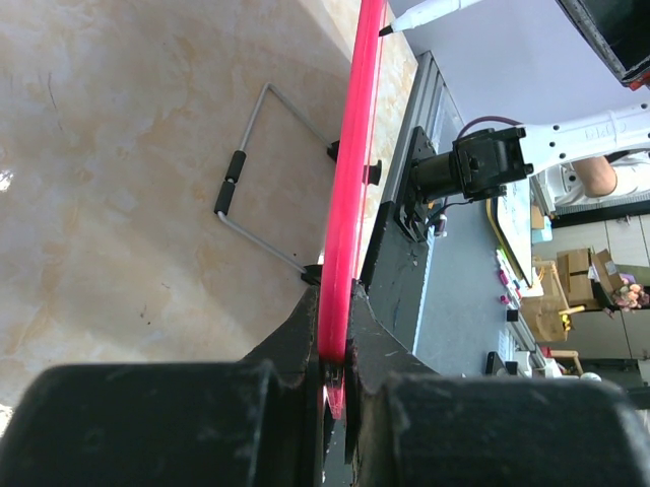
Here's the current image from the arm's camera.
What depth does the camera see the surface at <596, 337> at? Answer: 3434 mm
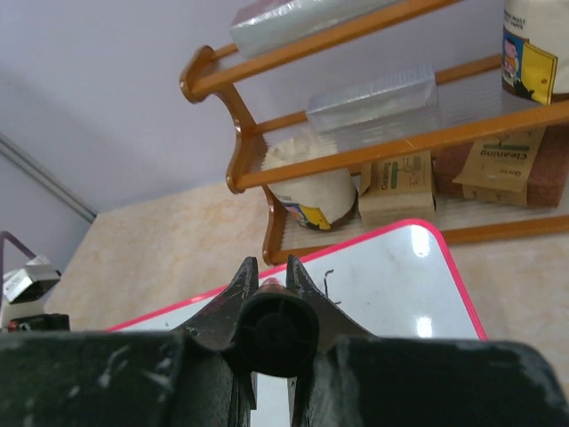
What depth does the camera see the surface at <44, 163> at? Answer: 880 mm
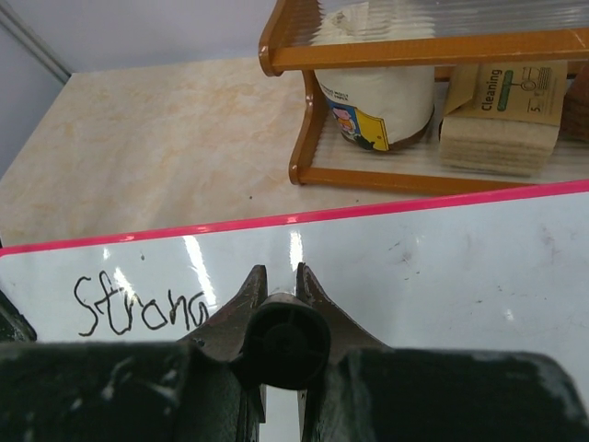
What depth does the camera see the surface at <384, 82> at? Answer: 335 mm
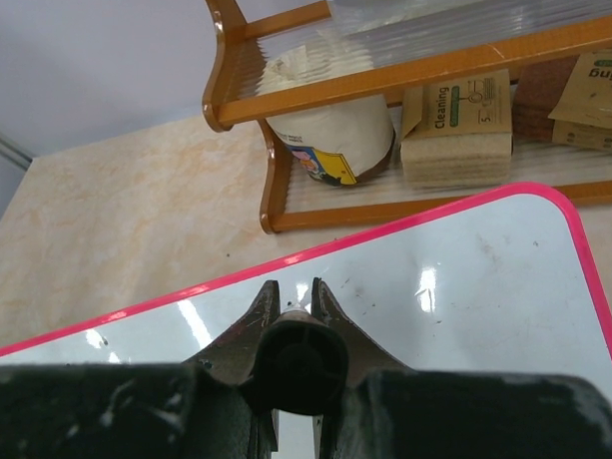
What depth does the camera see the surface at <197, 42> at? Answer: 571 mm
